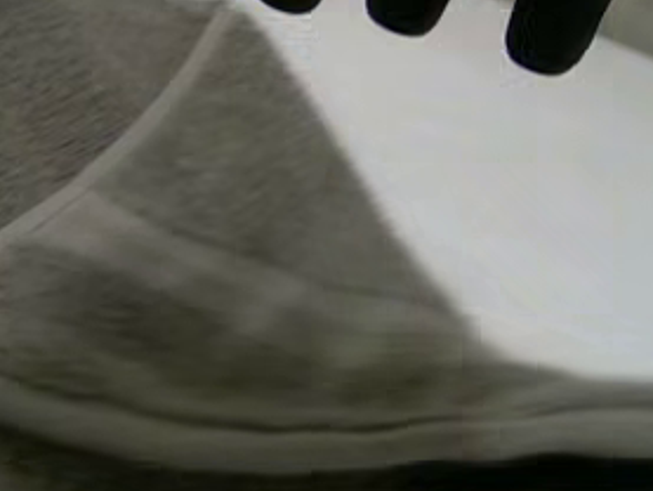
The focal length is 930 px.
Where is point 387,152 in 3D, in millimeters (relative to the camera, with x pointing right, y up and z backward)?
(26, 42, -435)

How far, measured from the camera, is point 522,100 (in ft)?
1.732

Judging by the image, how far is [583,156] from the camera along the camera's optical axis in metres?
0.493

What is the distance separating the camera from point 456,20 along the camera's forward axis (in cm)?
60.8

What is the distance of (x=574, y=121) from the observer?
1.722 ft

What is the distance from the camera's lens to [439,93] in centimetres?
50.1

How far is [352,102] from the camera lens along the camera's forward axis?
462 mm

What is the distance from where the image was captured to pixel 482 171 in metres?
0.449

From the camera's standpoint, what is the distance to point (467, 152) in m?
0.460

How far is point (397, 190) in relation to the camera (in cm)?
41.3
